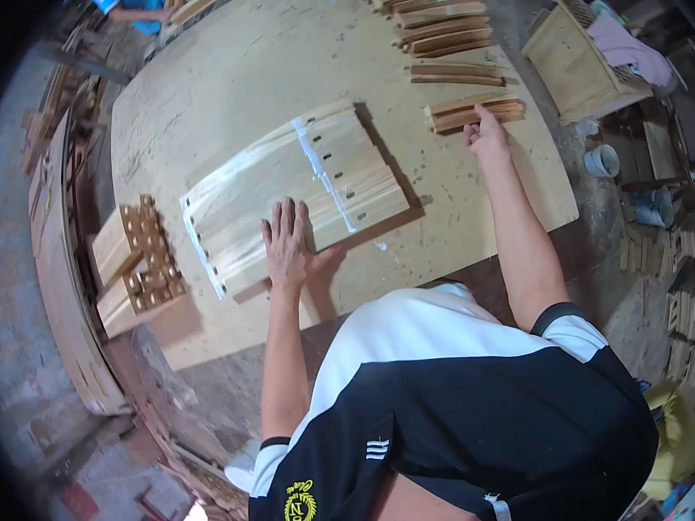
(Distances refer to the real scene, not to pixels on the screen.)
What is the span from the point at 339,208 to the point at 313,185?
69mm

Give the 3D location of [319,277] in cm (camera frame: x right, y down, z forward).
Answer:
(-5.7, 3.3, 53.7)

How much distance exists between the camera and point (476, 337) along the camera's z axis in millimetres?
244

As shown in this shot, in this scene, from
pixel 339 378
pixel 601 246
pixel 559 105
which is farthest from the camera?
pixel 601 246

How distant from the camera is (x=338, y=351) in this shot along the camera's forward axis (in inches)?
14.10

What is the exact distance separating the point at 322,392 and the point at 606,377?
31.1 centimetres

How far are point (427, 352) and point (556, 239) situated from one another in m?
1.50

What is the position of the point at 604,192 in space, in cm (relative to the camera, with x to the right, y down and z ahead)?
(163.9, -47.8, 108.1)

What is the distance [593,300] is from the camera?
117.8 cm

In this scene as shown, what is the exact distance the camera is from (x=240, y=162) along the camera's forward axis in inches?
20.18

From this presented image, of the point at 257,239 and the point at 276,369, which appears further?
the point at 257,239

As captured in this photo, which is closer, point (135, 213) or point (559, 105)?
point (135, 213)

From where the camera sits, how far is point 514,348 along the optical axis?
0.21 metres

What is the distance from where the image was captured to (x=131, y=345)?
5.346 feet

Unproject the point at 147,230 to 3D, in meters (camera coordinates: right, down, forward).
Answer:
(-0.526, -0.083, 0.553)

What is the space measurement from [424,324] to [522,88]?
0.60 metres

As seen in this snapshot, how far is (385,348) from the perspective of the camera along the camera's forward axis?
0.29 metres

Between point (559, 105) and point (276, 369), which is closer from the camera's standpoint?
point (276, 369)

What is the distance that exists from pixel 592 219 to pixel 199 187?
197.8 cm

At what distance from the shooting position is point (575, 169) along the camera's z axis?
3.658ft

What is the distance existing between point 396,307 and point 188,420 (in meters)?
2.32

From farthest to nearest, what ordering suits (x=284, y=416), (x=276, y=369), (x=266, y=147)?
(x=266, y=147) → (x=276, y=369) → (x=284, y=416)

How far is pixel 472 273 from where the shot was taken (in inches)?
47.87
